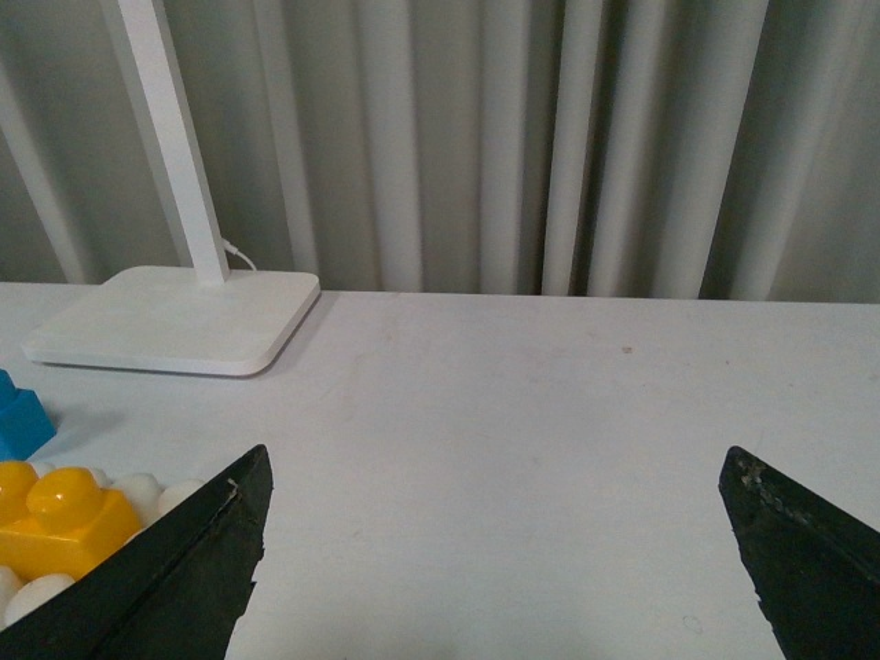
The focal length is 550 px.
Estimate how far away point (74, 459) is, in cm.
35.3
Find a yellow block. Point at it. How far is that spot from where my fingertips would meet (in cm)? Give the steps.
Where the fingertips would meet: at (483, 459), depth ~ 10.0 cm
Yellow block: at (62, 523), depth ~ 22.5 cm
Ahead = object depth - fingertip depth = 22.5 - 10.0 = 12.5 cm
Right of the fingertips ~ -16.5 cm
Down from the fingertips ~ 5.5 cm
Straight-line distance = sqrt(ahead**2 + right**2 + down**2) = sqrt(12.5**2 + (-16.5)**2 + 5.5**2) = 21.4 cm
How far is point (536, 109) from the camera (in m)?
0.50
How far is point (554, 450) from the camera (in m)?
0.35
